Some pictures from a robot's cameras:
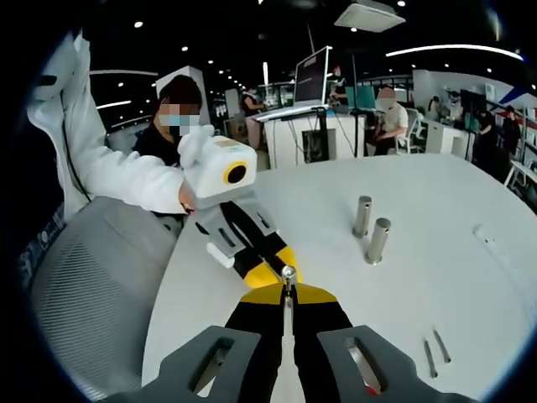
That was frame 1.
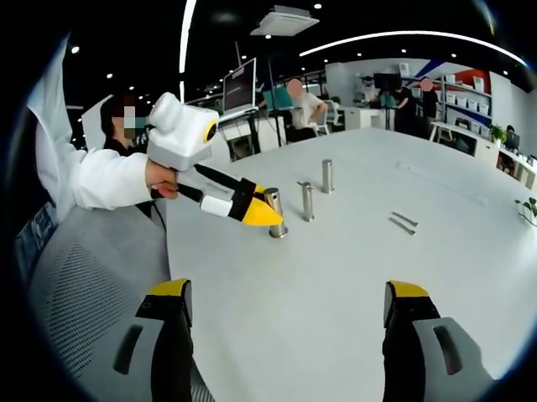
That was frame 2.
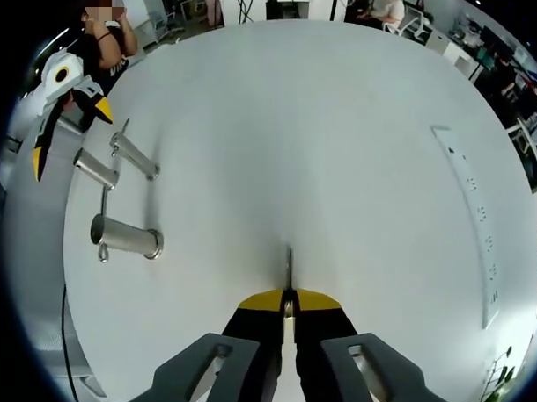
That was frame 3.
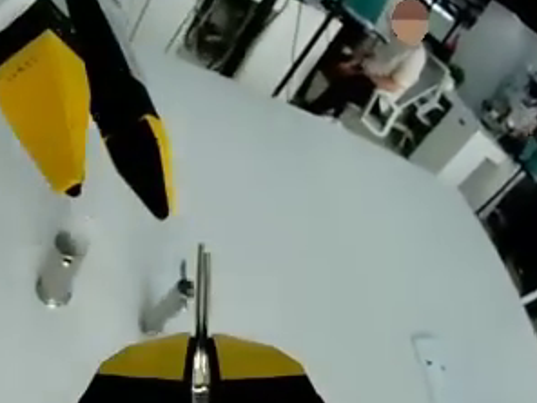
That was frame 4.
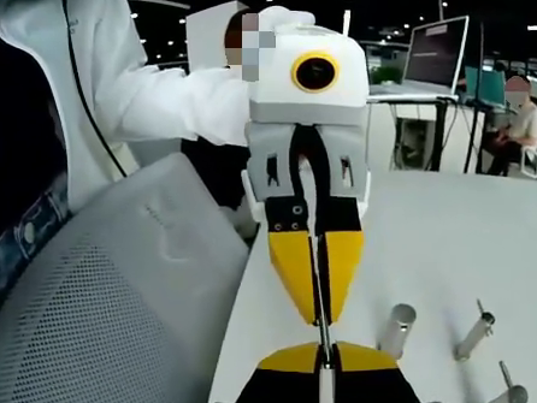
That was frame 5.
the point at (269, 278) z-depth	294mm.
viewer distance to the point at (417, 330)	193mm.
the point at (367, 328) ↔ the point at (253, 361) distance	114mm.
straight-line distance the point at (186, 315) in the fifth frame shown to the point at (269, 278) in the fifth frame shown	108mm.
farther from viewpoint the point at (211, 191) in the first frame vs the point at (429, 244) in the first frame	The point at (429, 244) in the first frame.
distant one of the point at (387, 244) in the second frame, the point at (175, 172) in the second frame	The point at (387, 244) in the second frame.
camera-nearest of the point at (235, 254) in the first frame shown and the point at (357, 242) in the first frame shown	The point at (235, 254) in the first frame shown.
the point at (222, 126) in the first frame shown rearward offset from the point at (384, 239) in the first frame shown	4394mm.
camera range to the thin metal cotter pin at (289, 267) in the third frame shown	125mm.
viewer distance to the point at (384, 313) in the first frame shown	146mm.
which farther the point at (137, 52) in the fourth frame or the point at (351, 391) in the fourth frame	The point at (137, 52) in the fourth frame.
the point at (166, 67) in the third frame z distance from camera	252mm.
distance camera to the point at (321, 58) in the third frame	218mm.
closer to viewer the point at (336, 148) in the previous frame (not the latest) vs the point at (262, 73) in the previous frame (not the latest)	The point at (336, 148) in the previous frame (not the latest).
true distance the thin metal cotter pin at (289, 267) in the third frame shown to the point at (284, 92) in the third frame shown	181mm.
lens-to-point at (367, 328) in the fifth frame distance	209mm.
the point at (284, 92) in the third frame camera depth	187mm.
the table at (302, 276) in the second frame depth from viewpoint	193mm.
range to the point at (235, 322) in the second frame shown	151mm.
